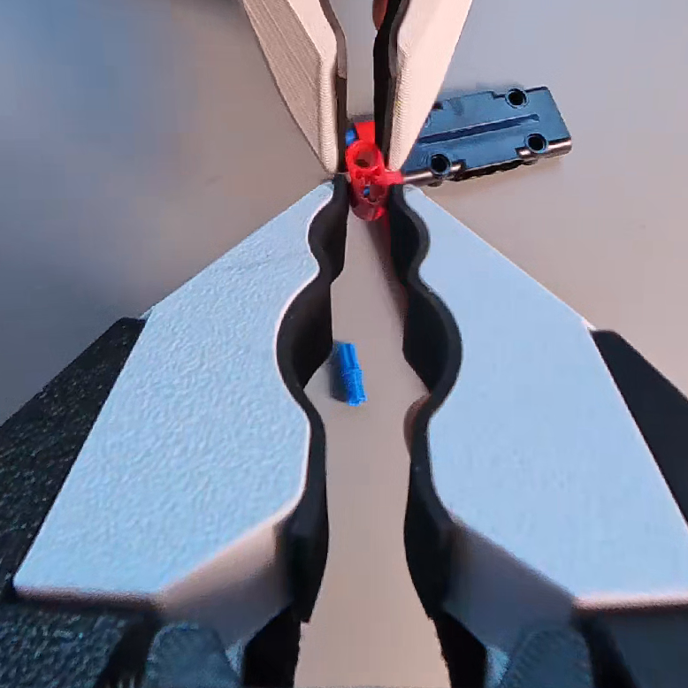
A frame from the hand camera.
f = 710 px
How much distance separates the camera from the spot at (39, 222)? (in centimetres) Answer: 19 centimeters
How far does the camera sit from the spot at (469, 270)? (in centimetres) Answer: 11 centimeters
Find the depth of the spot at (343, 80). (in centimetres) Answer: 13 centimeters
